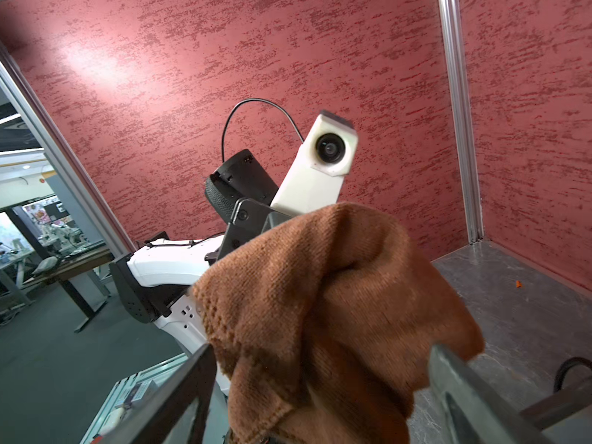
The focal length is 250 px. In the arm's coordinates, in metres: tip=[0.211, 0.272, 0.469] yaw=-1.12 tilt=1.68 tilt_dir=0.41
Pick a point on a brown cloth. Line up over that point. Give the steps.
Brown cloth: pixel (326, 307)
Going straight down, the gripper lands at: (326, 376)
Offset right in the image ≈ 0.006 m
Offset up in the image ≈ 0.015 m
Image right, in the arm's axes = (cos(yaw), sin(yaw)) = (cos(-1.12), sin(-1.12)) = (0.436, -0.900)
Image up, in the arm's axes = (-sin(yaw), cos(yaw)) = (0.900, 0.436)
Move = offset right · image right + offset up · image up = 0.006 · (0.436, -0.900) + 0.015 · (0.900, 0.436) = (0.016, 0.001) m
New position = tip + move = (0.211, 0.272) + (0.016, 0.001) = (0.227, 0.273) m
Length of the move = √(0.016² + 0.001²) = 0.016 m
Lined up already (within 0.02 m)? 0.016 < 0.02, so yes
